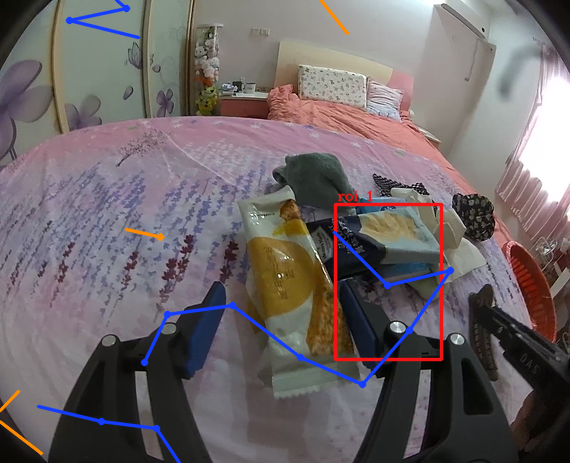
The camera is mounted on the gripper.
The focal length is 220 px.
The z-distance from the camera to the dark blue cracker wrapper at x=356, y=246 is 5.3 inches.
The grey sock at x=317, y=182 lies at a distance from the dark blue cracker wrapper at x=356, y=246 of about 3.4 inches.
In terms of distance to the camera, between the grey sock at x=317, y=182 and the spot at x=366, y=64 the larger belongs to the spot at x=366, y=64.
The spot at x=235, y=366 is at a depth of 4.4 inches.
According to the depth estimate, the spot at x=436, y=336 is 5.4 inches from the camera.
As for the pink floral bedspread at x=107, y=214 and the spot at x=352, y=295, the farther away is the pink floral bedspread at x=107, y=214.
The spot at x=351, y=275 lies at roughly 5.4 inches from the camera.
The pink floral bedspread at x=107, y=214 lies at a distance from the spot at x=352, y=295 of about 9.4 inches.
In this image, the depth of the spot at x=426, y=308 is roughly 6.1 inches.
